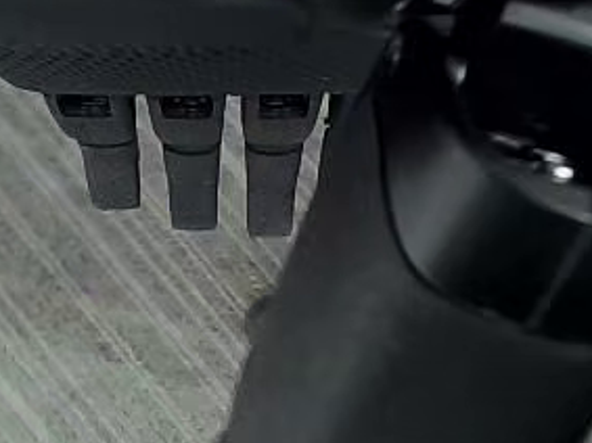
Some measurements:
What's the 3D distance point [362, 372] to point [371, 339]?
5 mm.
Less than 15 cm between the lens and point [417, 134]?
Yes.
